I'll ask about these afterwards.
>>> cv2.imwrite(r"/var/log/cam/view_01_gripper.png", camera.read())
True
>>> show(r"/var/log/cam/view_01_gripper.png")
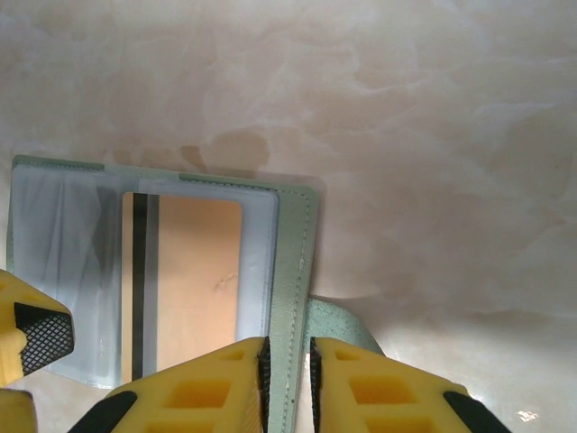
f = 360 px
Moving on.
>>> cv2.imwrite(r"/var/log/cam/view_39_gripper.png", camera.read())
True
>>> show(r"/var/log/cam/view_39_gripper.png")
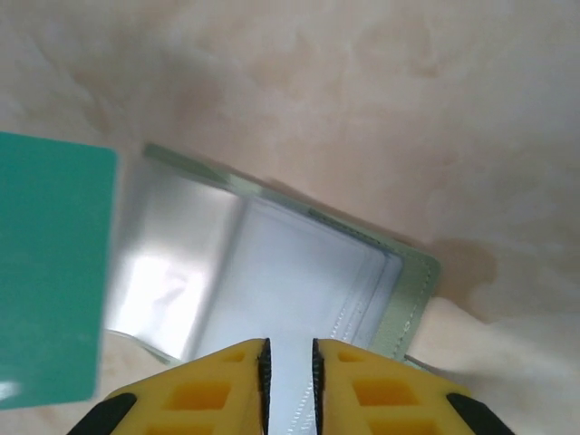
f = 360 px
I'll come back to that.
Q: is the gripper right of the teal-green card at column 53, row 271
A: yep
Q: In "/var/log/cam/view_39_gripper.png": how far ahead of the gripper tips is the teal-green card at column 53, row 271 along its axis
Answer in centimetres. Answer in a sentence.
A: The fingertips would come level with the teal-green card at column 53, row 271 after a forward move of 2.3cm.
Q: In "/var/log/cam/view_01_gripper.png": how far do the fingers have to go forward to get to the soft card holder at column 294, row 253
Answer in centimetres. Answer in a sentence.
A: Measured along the approach axis, the fingertips are short of the soft card holder at column 294, row 253 by 4.7cm.
